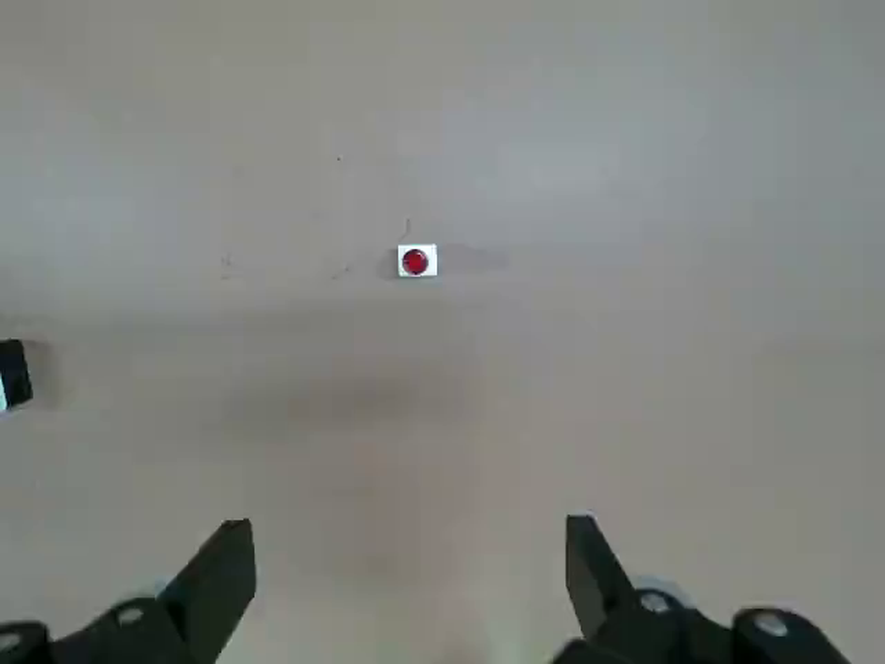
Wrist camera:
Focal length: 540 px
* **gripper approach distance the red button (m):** 0.355
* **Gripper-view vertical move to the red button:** up
